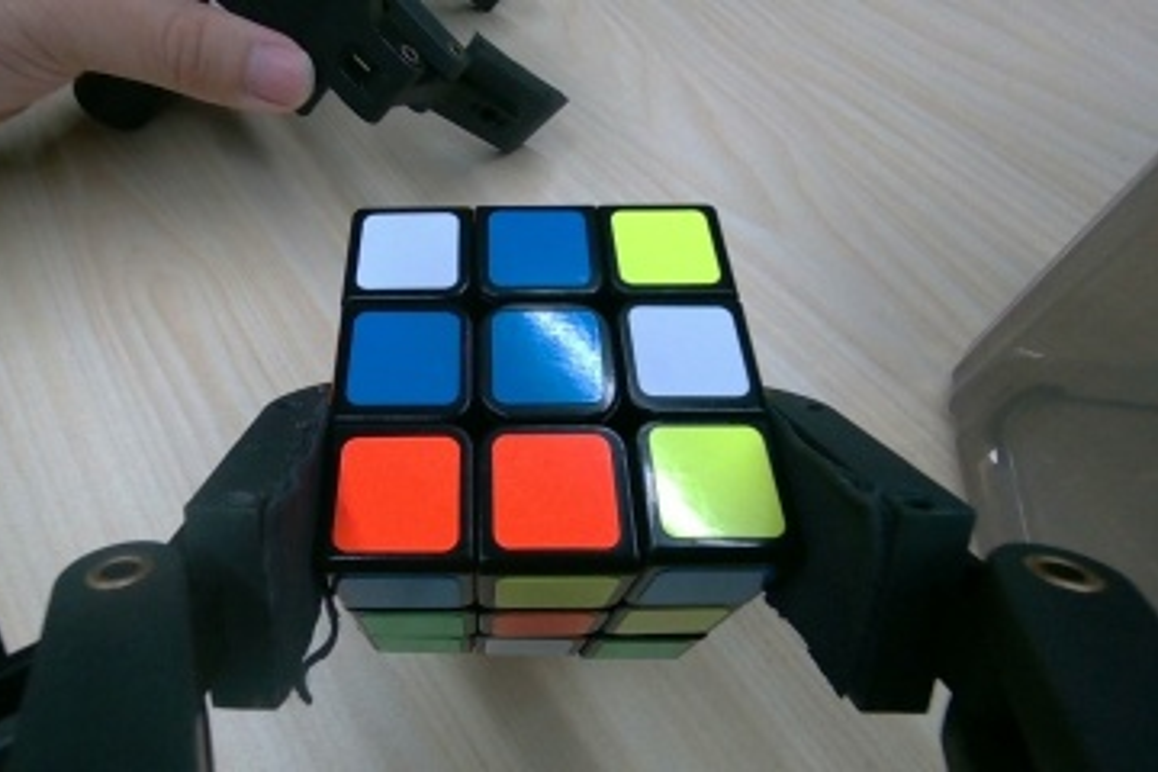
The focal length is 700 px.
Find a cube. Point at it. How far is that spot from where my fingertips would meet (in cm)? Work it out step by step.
Where the fingertips would meet: at (533, 426), depth ≈ 11.2 cm
Cube: at (554, 403), depth ≈ 8.9 cm
Forward = object depth - fingertip depth = 8.9 - 11.2 = -2.3 cm
Right of the fingertips ≈ 0.1 cm
Down from the fingertips ≈ -0.4 cm
Distance = √(forward² + right² + down²) = √((-2.3)² + 0.1² + (-0.4)²) = 2.3 cm
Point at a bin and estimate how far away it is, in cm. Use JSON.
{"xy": [1069, 387], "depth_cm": 18.5}
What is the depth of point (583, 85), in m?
0.25
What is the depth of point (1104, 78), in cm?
24.4
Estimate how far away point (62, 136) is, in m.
0.24
